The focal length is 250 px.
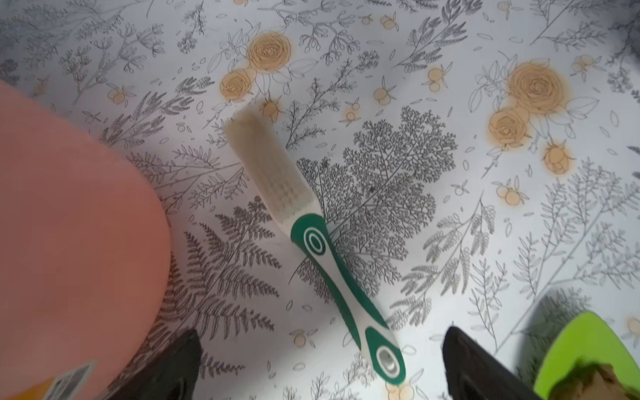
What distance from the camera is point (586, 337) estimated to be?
5.62 inches

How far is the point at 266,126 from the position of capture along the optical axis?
0.574ft

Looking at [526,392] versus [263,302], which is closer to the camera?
[526,392]

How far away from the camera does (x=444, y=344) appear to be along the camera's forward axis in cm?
9.2

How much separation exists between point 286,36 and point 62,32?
0.217 metres

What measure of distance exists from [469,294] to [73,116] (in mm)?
340

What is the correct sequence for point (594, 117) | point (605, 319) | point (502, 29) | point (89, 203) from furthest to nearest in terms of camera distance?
point (502, 29) > point (594, 117) > point (605, 319) > point (89, 203)

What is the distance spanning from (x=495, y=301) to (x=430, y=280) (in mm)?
43

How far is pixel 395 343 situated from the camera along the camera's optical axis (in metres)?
0.152

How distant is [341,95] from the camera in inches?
8.03

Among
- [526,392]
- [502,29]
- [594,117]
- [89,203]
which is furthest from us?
[502,29]

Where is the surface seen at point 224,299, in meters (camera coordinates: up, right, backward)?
(-0.065, -0.066, -0.173)

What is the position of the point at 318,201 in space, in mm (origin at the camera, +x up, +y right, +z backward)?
(-1, -1, -171)

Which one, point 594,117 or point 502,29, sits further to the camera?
point 502,29

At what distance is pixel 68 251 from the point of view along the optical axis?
98mm

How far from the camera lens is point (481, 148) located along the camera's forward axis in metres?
0.188

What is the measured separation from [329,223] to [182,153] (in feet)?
0.426

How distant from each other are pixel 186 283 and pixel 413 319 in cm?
15.8

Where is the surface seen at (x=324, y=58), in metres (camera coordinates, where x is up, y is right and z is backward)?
(0.114, 0.004, -0.213)

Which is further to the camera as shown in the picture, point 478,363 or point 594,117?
point 594,117

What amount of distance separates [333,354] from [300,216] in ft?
0.284

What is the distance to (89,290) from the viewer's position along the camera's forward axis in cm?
10.8

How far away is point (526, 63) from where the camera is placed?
20.2 cm
